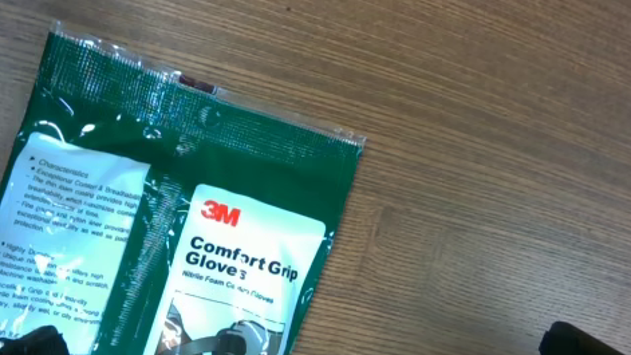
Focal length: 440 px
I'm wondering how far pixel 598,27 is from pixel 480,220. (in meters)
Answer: 0.134m
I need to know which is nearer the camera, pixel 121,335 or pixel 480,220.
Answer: pixel 121,335
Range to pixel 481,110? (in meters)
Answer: 0.234m
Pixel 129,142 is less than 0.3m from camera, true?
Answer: yes
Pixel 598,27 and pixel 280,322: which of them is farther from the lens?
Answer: pixel 598,27
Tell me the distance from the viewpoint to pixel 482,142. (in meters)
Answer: 0.233m
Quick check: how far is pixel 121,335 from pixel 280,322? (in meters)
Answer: 0.070m
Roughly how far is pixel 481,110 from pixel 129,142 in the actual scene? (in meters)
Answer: 0.177m
